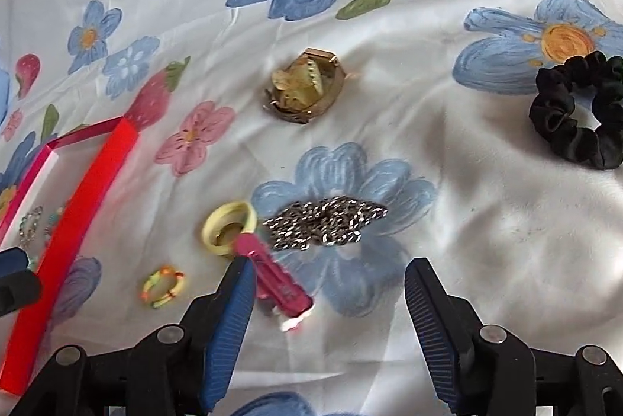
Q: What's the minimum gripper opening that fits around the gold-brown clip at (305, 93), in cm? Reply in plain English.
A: A grasp on the gold-brown clip at (305, 93) requires a jaw opening of about 6.0 cm.
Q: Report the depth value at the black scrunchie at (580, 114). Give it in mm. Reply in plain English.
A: Measured from the camera, the black scrunchie at (580, 114) is 158 mm away.
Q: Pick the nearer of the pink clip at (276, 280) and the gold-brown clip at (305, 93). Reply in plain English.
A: For the pink clip at (276, 280) versus the gold-brown clip at (305, 93), closer to the camera is the pink clip.
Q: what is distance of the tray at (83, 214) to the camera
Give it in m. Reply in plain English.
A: The distance from the camera to the tray at (83, 214) is 0.259 m.
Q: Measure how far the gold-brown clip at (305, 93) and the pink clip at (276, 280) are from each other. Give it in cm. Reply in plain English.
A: In the real scene, the gold-brown clip at (305, 93) and the pink clip at (276, 280) are separated by 12.9 cm, point to point.
